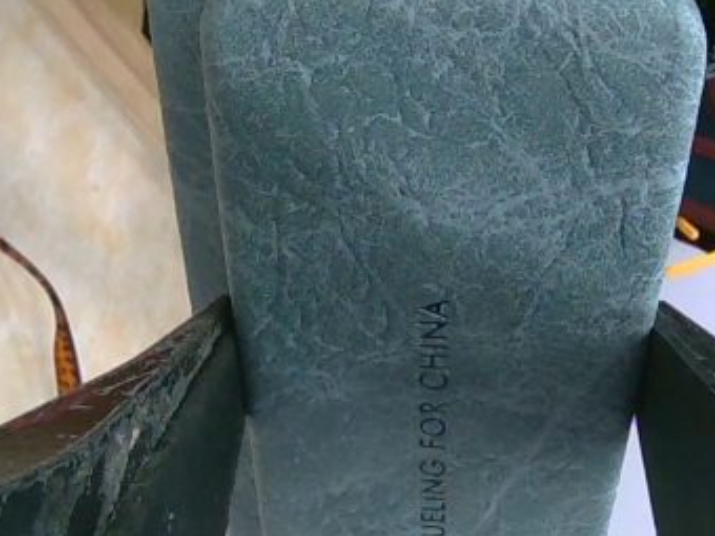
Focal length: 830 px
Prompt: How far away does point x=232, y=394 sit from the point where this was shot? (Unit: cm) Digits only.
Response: 13.3

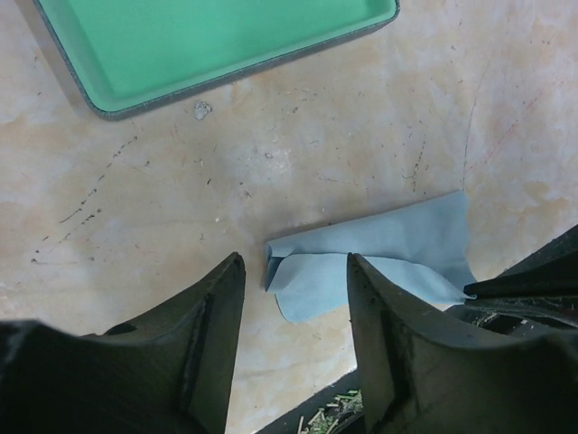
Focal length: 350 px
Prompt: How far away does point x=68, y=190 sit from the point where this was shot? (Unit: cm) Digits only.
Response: 14.9

